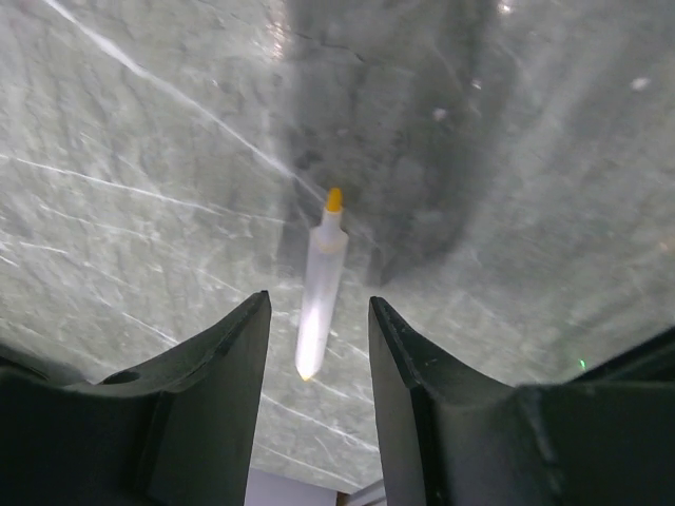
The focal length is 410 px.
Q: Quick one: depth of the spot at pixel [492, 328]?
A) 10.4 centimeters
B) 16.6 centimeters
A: B) 16.6 centimeters
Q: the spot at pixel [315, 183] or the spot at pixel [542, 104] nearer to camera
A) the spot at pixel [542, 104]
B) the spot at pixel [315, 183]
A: A) the spot at pixel [542, 104]
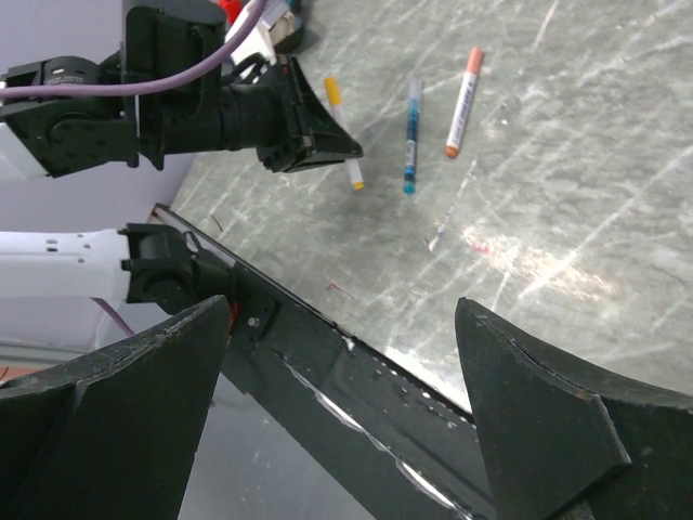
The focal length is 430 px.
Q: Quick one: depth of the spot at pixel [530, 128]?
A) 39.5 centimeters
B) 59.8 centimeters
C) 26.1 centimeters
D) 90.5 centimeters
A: A) 39.5 centimeters
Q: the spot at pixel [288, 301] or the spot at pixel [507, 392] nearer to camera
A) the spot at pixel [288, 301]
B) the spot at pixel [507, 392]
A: B) the spot at pixel [507, 392]
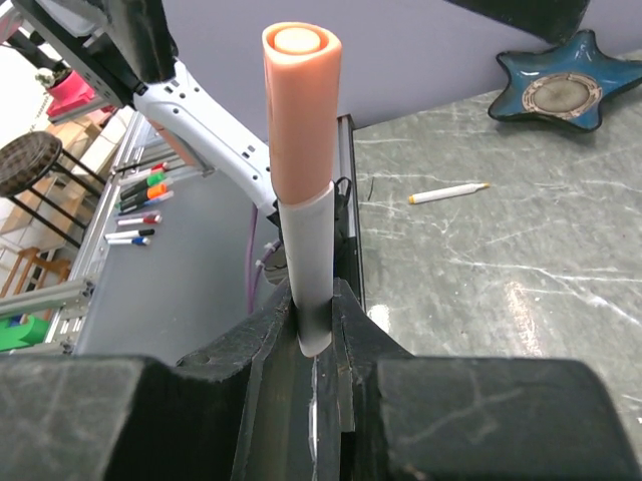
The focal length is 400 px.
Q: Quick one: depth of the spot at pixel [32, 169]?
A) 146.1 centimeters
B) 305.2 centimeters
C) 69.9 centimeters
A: A) 146.1 centimeters
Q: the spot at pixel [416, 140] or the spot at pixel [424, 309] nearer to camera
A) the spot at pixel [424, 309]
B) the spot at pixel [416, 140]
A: A) the spot at pixel [424, 309]
